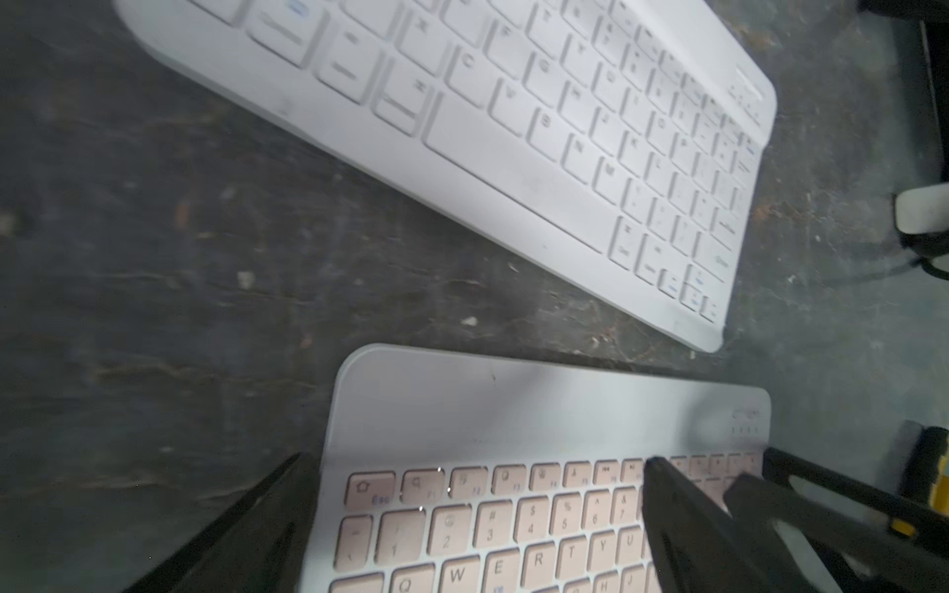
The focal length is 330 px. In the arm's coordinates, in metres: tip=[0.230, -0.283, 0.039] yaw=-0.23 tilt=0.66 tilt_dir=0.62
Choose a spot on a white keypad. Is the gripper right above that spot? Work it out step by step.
White keypad: at (513, 129)
Going straight down, the gripper lands at: (448, 443)
Gap right in the picture ≈ 0.025 m
Gap up in the picture ≈ 0.108 m
Picture right, in the arm's axes = (cos(yaw), sin(yaw)) = (cos(-0.23), sin(-0.23)) = (0.974, -0.228)
Picture up, in the arm's axes = (-sin(yaw), cos(yaw)) = (0.228, 0.974)
Move = gap right × picture right + gap up × picture up = 0.025 × (0.974, -0.228) + 0.108 × (0.228, 0.974) = (0.049, 0.099) m
Goal = tip + move = (0.230, -0.283) + (0.049, 0.099) = (0.279, -0.184) m
Length of the move = √(0.049² + 0.099²) = 0.110 m
Lined up (within 0.02 m)? 0.110 ≥ 0.02, so no
